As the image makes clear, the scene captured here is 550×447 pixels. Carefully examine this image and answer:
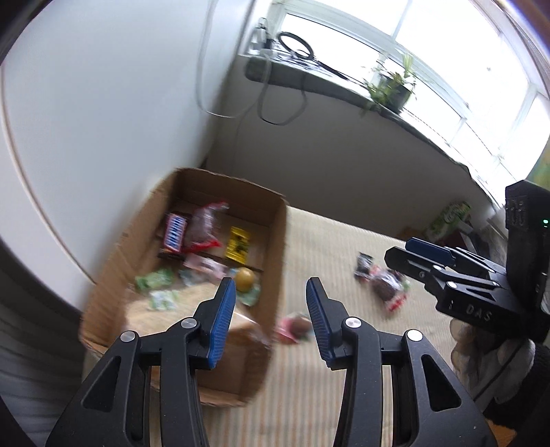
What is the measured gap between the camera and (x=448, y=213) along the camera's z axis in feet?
2.538

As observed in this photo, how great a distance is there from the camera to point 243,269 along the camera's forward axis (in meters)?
0.246

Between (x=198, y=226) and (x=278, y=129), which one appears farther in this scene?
(x=278, y=129)

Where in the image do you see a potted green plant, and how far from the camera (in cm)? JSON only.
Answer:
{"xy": [391, 86], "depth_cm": 46.6}

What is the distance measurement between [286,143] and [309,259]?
0.473 meters

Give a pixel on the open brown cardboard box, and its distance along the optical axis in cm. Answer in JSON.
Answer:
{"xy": [278, 241], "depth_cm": 25.9}

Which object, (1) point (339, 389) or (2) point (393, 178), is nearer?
(1) point (339, 389)

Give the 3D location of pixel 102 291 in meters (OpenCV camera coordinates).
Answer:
(-0.160, 0.061, 0.146)

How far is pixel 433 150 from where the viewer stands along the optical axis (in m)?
0.586

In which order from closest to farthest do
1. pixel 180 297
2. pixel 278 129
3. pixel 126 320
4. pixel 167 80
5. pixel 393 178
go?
pixel 126 320 < pixel 180 297 < pixel 167 80 < pixel 278 129 < pixel 393 178

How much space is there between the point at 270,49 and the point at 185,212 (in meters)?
0.593

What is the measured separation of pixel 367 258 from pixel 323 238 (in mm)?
89

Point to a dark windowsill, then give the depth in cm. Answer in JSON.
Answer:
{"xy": [343, 89], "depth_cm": 50.4}

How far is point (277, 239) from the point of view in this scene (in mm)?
264

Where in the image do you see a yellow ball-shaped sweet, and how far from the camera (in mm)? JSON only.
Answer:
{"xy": [244, 279], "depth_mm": 240}

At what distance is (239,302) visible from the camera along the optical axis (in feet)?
0.760

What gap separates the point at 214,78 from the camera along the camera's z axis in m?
0.383

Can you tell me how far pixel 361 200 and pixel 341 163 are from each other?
0.650 ft

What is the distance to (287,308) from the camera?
252 millimetres

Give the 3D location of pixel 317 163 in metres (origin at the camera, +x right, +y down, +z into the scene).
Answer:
(0.161, -0.225, 0.699)

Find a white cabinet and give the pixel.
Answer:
[103,120]

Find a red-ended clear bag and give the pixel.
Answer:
(205, 225)

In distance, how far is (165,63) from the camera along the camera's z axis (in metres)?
0.179
